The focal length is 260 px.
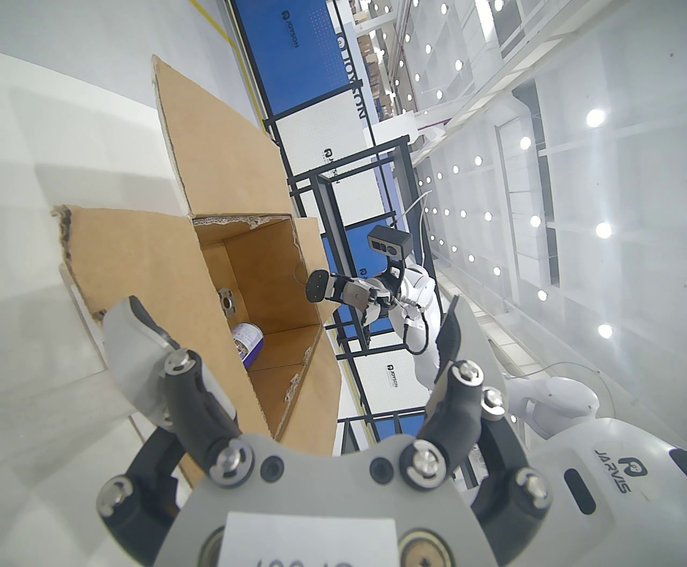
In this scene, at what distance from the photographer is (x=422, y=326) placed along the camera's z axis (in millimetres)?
473

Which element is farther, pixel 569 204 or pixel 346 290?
pixel 569 204

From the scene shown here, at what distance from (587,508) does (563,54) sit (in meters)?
5.23

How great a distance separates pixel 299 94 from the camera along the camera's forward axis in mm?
2777

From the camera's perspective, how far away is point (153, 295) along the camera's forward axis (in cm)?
17.1

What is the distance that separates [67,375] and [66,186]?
198 mm

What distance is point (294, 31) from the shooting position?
101.63 inches

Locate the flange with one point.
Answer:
(227,302)

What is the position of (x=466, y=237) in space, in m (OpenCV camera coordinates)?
(3.512, -1.290, 6.444)

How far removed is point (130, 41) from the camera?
1.19 metres

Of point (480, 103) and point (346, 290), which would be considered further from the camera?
point (480, 103)

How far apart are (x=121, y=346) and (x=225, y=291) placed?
0.38 meters

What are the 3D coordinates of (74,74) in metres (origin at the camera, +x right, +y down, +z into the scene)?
(-1.007, -0.848, 0.890)

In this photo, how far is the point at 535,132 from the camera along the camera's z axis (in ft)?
12.94

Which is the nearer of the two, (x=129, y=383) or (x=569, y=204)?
(x=129, y=383)

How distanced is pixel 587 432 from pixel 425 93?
6.24 meters

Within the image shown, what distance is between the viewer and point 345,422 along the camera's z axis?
5.740ft

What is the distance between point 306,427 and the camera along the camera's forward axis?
1.039ft
